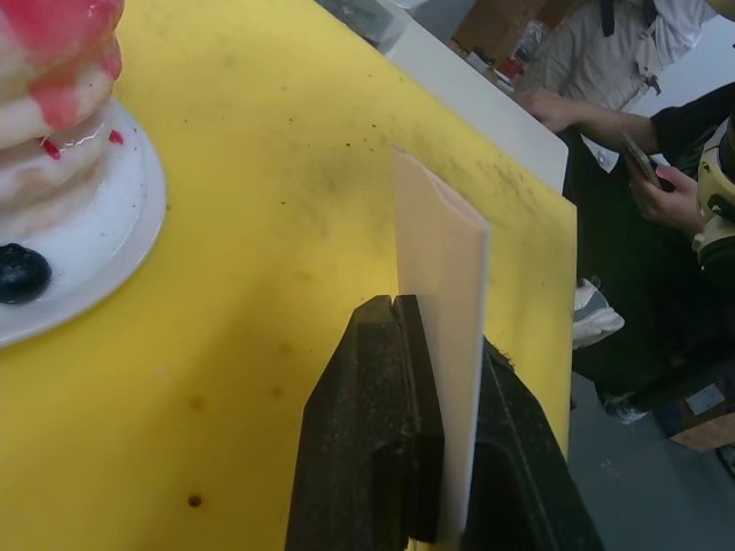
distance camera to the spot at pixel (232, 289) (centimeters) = 14.2
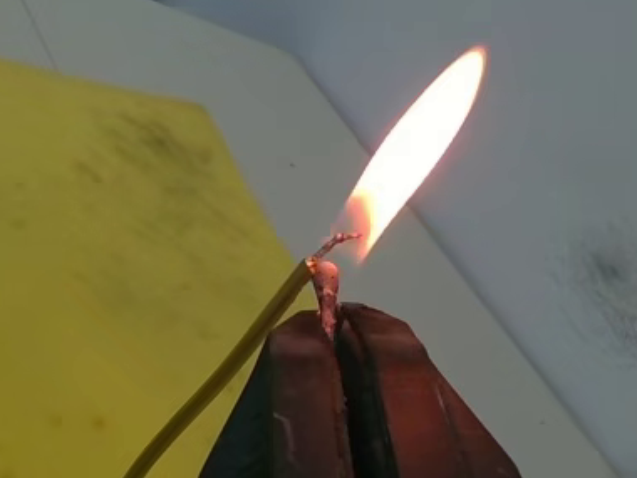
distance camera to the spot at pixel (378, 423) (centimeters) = 6.9
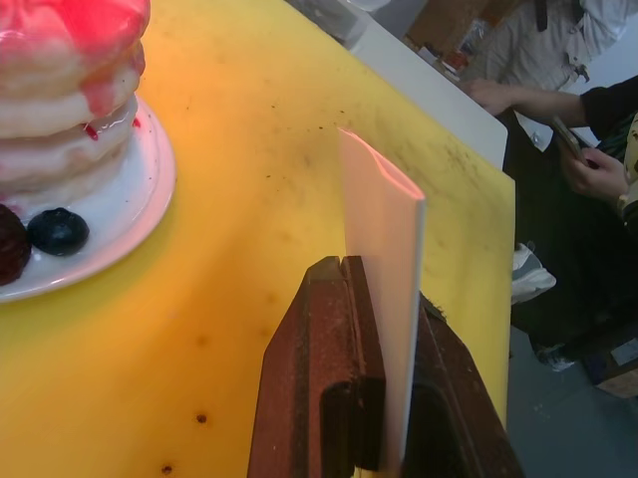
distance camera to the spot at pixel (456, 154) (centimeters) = 33.0
